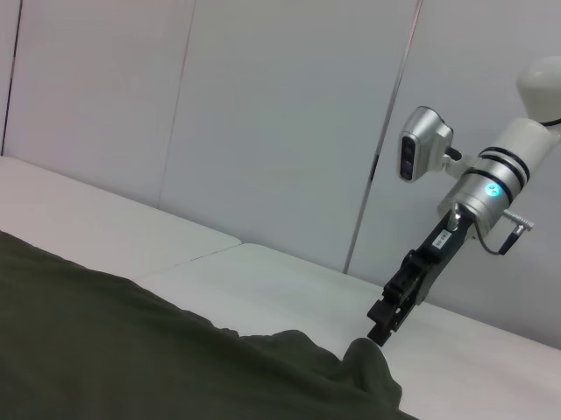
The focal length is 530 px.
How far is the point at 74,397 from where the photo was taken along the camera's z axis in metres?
0.384

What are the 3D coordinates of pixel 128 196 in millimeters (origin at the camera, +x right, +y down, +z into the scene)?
(-268, -30, 981)

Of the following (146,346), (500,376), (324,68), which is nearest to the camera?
(146,346)

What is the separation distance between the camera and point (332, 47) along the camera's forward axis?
0.808m

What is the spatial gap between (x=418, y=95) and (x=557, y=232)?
266 millimetres

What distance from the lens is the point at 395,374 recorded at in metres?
0.540

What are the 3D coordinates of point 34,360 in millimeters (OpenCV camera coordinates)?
(-185, 114, 416)

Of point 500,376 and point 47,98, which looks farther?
point 47,98

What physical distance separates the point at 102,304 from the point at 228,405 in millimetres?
186

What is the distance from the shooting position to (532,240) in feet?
2.434

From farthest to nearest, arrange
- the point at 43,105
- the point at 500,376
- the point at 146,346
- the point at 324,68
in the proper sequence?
the point at 43,105 → the point at 324,68 → the point at 500,376 → the point at 146,346

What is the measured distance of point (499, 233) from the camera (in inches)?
29.91

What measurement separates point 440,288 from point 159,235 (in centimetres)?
42.6

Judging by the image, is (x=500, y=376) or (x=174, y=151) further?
(x=174, y=151)

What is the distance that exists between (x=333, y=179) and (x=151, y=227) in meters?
0.296

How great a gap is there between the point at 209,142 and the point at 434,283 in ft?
1.409

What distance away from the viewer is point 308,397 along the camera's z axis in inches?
17.72

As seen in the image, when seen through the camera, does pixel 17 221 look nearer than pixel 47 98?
Yes

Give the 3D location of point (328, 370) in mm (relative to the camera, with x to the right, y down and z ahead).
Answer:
(50, 148, 501)

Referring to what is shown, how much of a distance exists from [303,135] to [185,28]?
27.4cm

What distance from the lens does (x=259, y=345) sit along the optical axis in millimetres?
520

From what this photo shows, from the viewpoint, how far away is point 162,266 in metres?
0.682

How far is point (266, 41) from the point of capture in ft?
2.775
